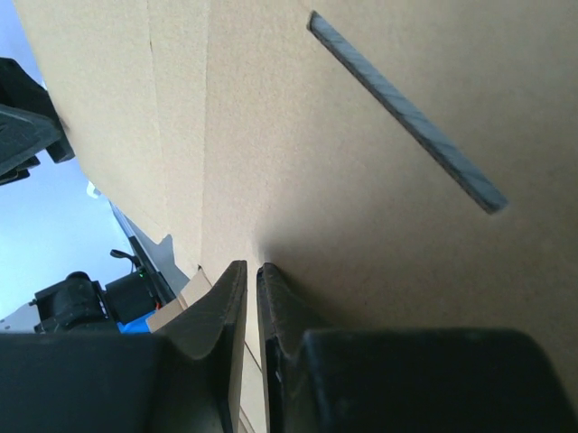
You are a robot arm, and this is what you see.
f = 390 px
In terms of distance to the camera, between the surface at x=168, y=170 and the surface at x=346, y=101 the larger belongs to the surface at x=168, y=170.
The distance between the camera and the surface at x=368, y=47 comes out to 65 millimetres.
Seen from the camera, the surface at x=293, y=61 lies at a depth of 82 millimetres.
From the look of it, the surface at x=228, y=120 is 119 millimetres from the camera.
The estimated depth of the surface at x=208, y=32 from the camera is 106 millimetres.
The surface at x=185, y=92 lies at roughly 136 millimetres from the camera.
